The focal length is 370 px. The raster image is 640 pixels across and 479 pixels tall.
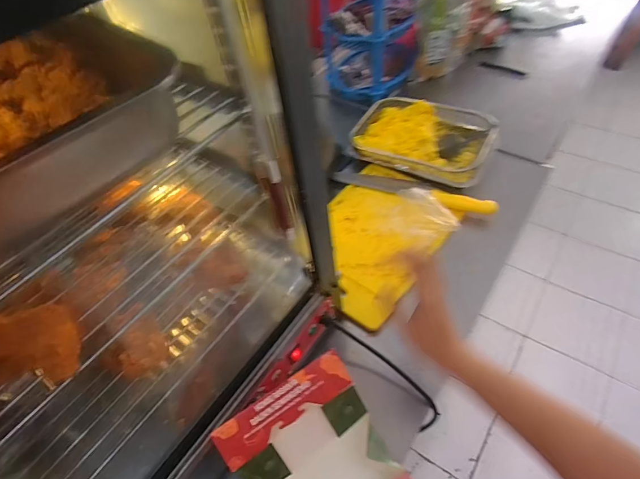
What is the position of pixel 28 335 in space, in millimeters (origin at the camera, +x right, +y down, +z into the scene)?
(-229, 76, 292)

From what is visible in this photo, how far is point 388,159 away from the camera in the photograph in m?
0.810

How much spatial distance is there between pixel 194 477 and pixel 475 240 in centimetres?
67.9

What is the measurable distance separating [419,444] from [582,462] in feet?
3.225

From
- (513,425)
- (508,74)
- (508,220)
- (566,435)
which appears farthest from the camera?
(508,74)

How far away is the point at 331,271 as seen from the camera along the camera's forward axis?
542mm

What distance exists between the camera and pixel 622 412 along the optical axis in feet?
4.321

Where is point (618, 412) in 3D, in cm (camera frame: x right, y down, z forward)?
(111.9, 64.7, 132.3)

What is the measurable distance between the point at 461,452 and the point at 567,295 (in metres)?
0.803

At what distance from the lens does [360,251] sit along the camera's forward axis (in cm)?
71.8

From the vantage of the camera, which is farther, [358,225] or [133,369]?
[358,225]

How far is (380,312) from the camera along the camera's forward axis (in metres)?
0.641

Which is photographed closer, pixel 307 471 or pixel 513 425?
pixel 513 425

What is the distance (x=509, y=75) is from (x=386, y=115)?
19.62 inches

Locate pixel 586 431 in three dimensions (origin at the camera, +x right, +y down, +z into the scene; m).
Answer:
(0.263, 0.191, 0.350)

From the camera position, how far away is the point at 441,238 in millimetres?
695

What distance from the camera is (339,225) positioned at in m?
0.753

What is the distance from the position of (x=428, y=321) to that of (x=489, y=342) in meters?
1.265

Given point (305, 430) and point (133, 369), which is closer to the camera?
point (133, 369)

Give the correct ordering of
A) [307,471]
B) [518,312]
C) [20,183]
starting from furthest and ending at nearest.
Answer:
[518,312], [307,471], [20,183]

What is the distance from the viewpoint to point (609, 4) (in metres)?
1.180

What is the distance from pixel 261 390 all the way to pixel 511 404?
1.008 ft

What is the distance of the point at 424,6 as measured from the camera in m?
0.932
